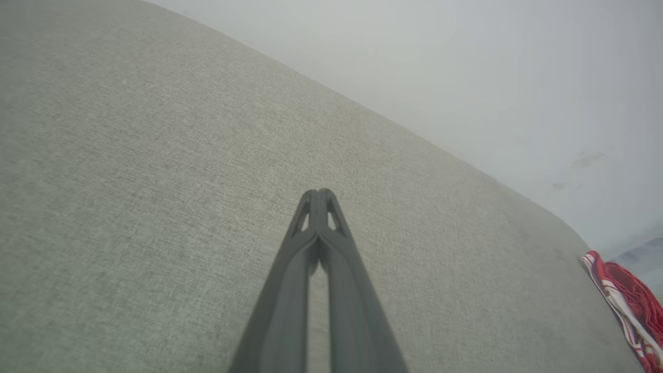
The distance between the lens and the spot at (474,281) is 0.261 m.
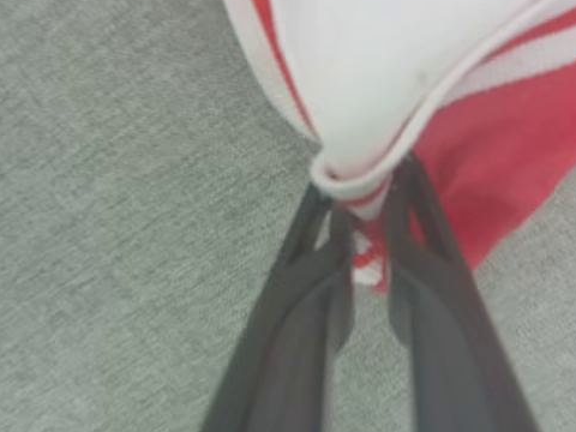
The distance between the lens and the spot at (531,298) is 0.148 m.
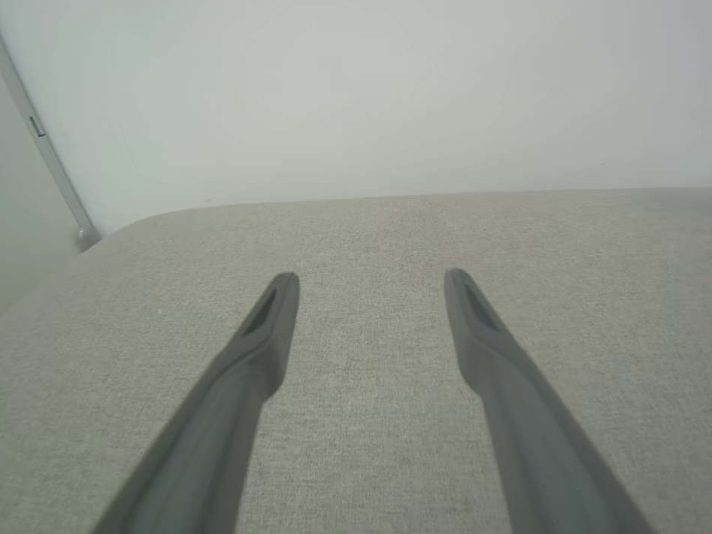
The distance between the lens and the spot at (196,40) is 0.605 m.
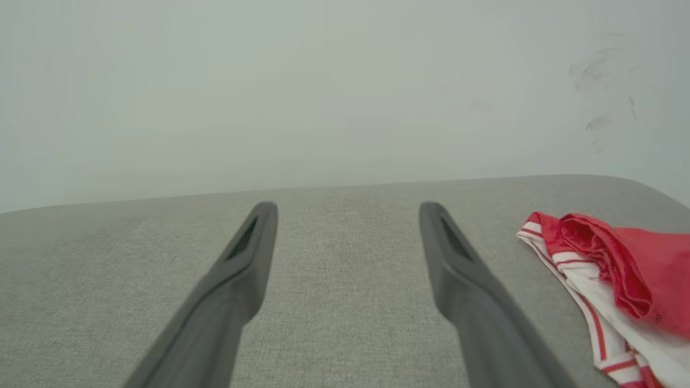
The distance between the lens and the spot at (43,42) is 0.671 m.
